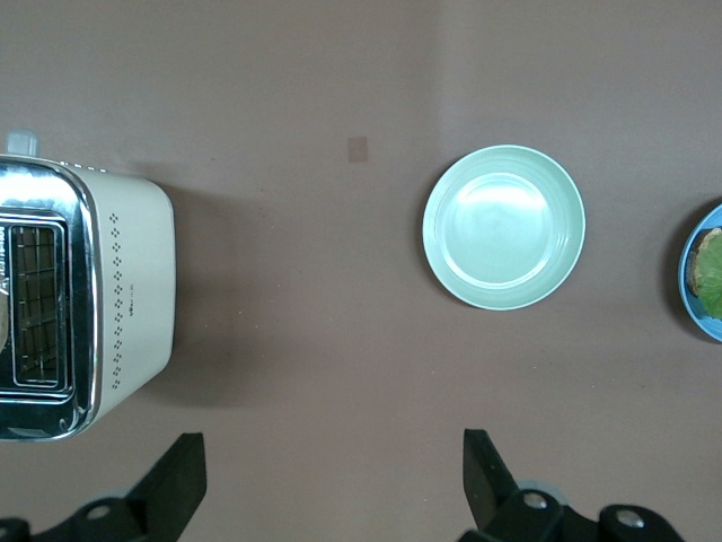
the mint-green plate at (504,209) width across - 20 centimetres
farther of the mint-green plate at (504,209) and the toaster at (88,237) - the mint-green plate
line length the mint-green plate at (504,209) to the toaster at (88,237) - 44 centimetres
